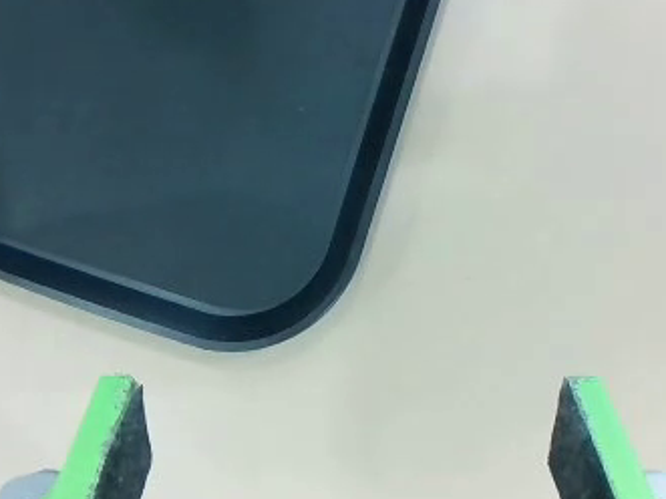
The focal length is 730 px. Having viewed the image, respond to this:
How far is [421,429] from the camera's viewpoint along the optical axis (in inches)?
13.35

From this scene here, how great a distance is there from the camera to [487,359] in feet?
1.104

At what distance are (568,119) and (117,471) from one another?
0.907 feet

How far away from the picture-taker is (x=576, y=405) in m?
0.124

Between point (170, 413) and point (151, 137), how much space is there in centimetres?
12.9

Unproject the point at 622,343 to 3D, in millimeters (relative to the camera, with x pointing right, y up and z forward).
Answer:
(141, -47, 337)

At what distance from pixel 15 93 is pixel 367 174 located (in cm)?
17.2

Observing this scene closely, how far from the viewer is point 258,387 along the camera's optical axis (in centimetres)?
33.6

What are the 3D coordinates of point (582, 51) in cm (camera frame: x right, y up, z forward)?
(11.9, 9.4, 32.5)

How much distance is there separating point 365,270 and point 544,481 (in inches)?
5.52

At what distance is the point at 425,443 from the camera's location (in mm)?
340

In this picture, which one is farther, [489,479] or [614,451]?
[489,479]

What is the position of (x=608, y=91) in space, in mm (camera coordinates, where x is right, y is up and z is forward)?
(132, 75, 327)

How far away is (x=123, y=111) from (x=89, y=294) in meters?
0.085

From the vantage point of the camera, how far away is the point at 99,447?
112 millimetres

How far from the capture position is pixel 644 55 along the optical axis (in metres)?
0.326

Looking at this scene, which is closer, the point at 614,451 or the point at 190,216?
the point at 614,451

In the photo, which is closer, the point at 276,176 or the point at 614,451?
the point at 614,451

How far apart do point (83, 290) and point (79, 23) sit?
0.125 meters

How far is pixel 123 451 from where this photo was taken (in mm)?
120

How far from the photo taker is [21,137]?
32.2cm
